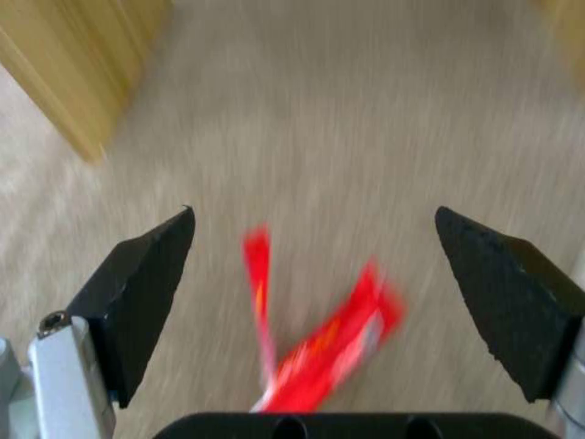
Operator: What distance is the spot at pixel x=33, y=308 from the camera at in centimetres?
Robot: 39.1
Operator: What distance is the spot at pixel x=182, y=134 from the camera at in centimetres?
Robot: 48.4
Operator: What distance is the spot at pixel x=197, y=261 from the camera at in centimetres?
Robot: 37.6
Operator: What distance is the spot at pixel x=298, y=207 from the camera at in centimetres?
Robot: 38.3
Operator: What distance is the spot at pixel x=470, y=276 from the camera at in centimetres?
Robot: 10.2
